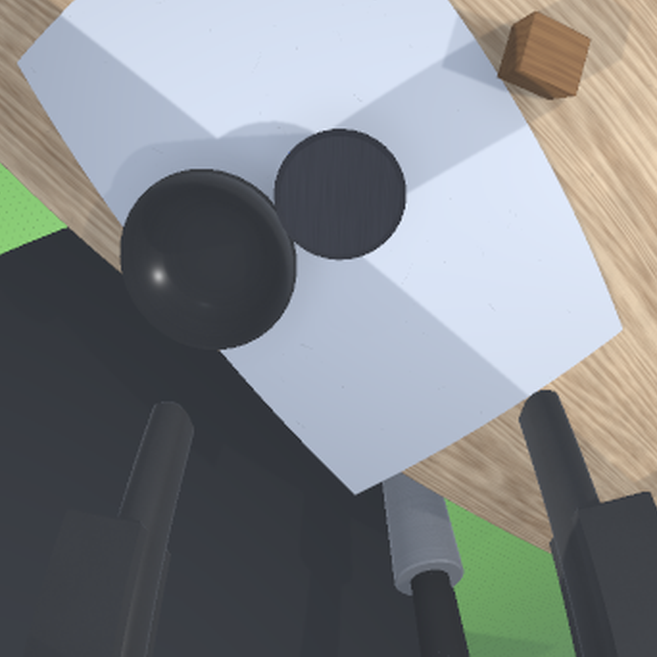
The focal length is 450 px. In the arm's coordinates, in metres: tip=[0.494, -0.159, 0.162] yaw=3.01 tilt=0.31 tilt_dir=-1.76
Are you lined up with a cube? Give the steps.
Cube: pixel (544, 56)
Spot straight below the gripper: (344, 231)
Offset right in the image ≈ 0.147 m
Offset up in the image ≈ 0.137 m
Image right, in the arm's axes = (cos(yaw), sin(yaw)) = (cos(3.01), sin(3.01)) = (-0.991, 0.131)
Image up, in the arm's axes = (-sin(yaw), cos(yaw)) = (-0.131, -0.991)
Move = offset right * image right + offset up * image up = 0.147 * (-0.991, 0.131) + 0.137 * (-0.131, -0.991) = (-0.164, -0.117) m
Goal = tip + move = (0.494, -0.159) + (-0.164, -0.117) = (0.330, -0.276) m
Distance to move = sqrt((-0.164)^2 + (-0.117)^2) = 0.201 m
Lined up (within 0.02 m)? 0.201 >= 0.02, so no
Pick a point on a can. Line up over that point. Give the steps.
Can: pixel (340, 194)
Spot straight below the gripper: (344, 231)
Offset right in the image ≈ -0.002 m
Offset up in the image ≈ 0.043 m
Image right, in the arm's axes = (cos(yaw), sin(yaw)) = (cos(3.01), sin(3.01)) = (-0.991, 0.131)
Image up, in the arm's axes = (-sin(yaw), cos(yaw)) = (-0.131, -0.991)
Move = offset right * image right + offset up * image up = -0.002 * (-0.991, 0.131) + 0.043 * (-0.131, -0.991) = (-0.004, -0.043) m
Goal = tip + move = (0.494, -0.159) + (-0.004, -0.043) = (0.490, -0.202) m
Distance to move = sqrt((-0.004)^2 + (-0.043)^2) = 0.043 m
Lined up already (within 0.02 m)? 0.043 >= 0.02, so no
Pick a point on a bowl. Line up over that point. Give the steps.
Bowl: pixel (208, 260)
Spot straight below the gripper: (344, 231)
Offset right in the image ≈ -0.114 m
Offset up in the image ≈ -0.018 m
Image right, in the arm's axes = (cos(yaw), sin(yaw)) = (cos(3.01), sin(3.01)) = (-0.991, 0.131)
Image up, in the arm's axes = (-sin(yaw), cos(yaw)) = (-0.131, -0.991)
Move = offset right * image right + offset up * image up = -0.114 * (-0.991, 0.131) + (-0.018) * (-0.131, -0.991) = (0.115, 0.003) m
Goal = tip + move = (0.494, -0.159) + (0.115, 0.003) = (0.609, -0.156) m
Distance to move = sqrt(0.115^2 + 0.003^2) = 0.115 m
Lined up already (within 0.02 m)? 0.115 >= 0.02, so no
